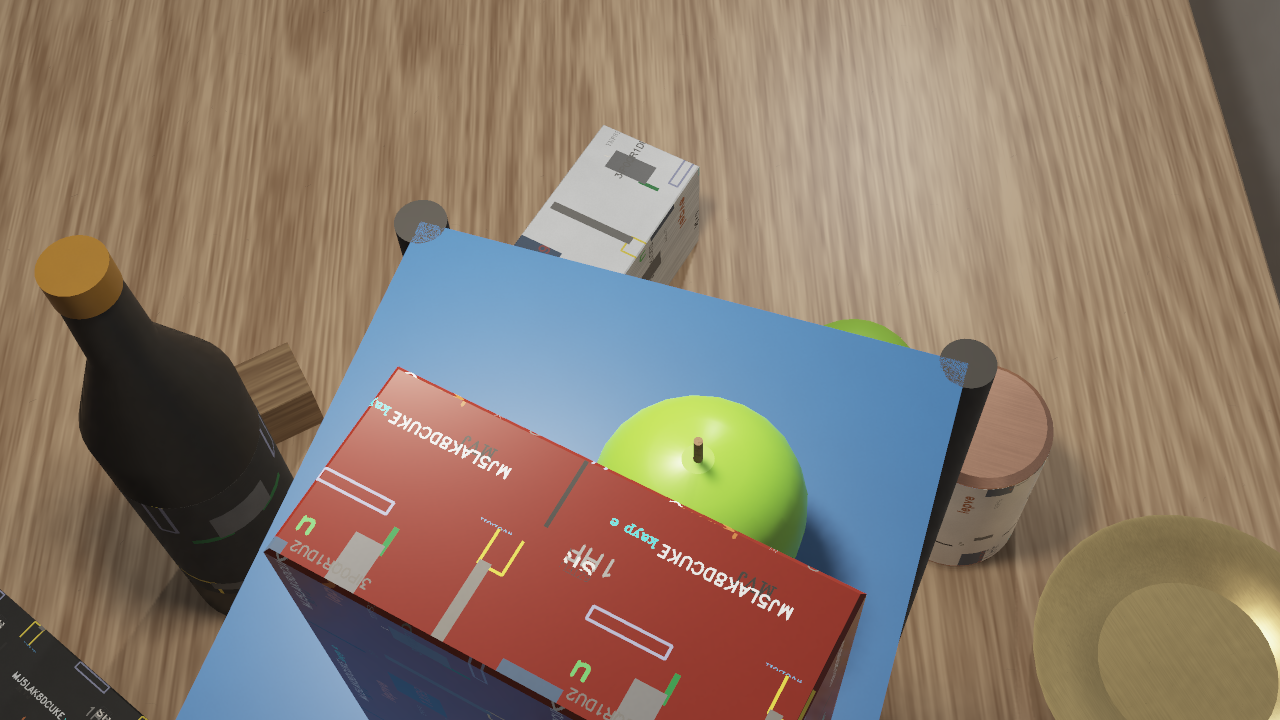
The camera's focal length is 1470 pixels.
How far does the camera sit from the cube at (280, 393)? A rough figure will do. about 86 centimeters
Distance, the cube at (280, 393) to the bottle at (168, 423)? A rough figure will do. about 20 centimeters
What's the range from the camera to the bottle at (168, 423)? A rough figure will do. about 66 centimeters
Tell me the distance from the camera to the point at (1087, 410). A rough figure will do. about 89 centimeters
